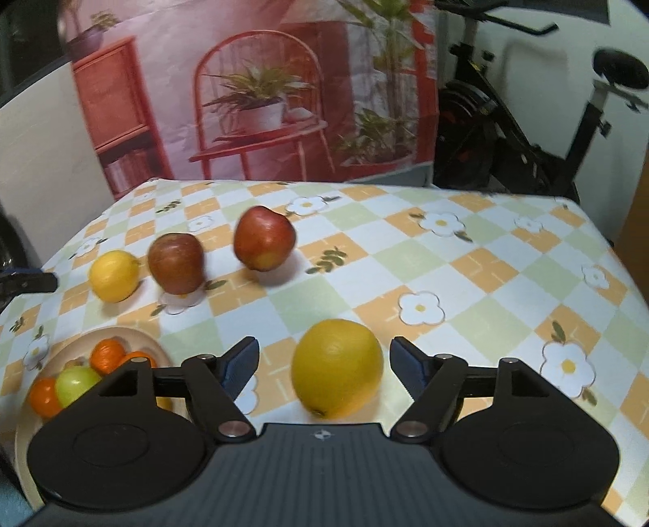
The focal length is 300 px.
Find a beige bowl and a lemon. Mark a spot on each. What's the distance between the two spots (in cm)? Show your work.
Beige bowl: at (134, 339), depth ~ 22.3 cm
Lemon: at (336, 368), depth ~ 15.9 cm
Gap across the image ~ 17.3 cm
Depth gap = 22.3 - 15.9 = 6.4 cm
Straight-line distance = sqrt(gap across the image**2 + depth gap**2) = sqrt(17.3**2 + 6.4**2) = 18.4 cm
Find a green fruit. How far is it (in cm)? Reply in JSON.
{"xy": [75, 381], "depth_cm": 15.8}
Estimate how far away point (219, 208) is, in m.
0.440
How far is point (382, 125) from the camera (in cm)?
103.5
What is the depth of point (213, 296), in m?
0.289
